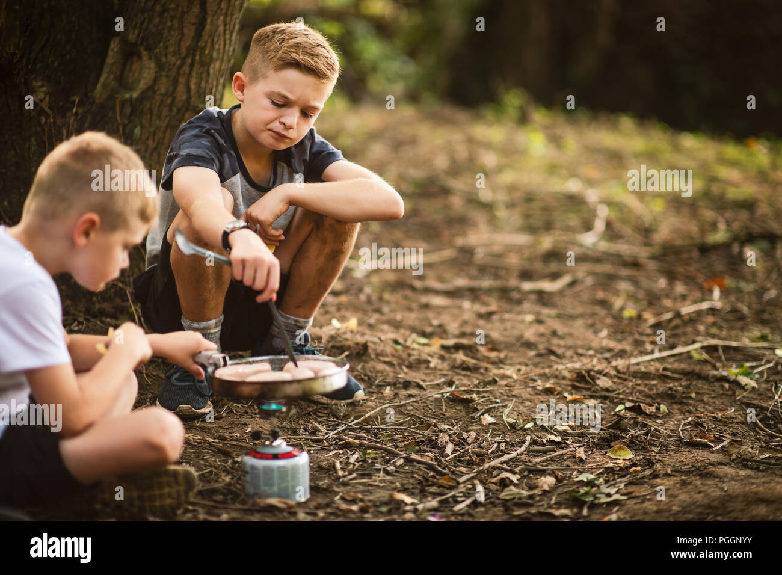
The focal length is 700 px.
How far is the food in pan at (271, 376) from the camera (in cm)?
204.9
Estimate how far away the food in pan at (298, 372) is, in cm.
210.0
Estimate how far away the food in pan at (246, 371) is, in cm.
213.1
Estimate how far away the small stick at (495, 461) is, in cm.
259.1
